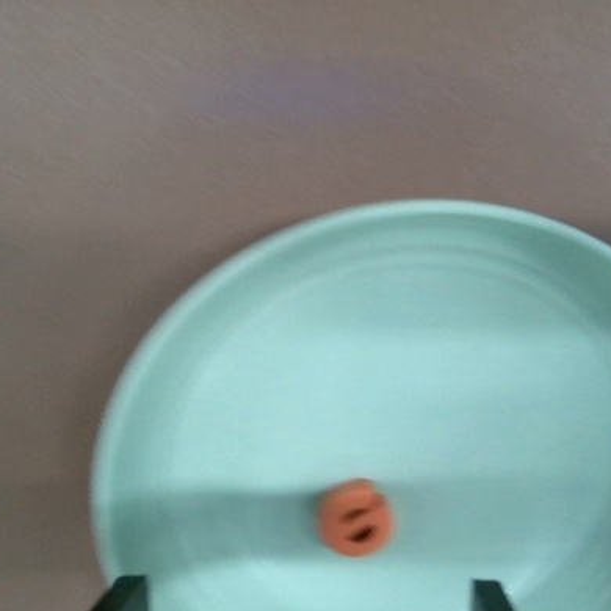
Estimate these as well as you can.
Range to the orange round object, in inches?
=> approximately 8.1 inches
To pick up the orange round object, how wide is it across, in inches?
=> approximately 1.0 inches
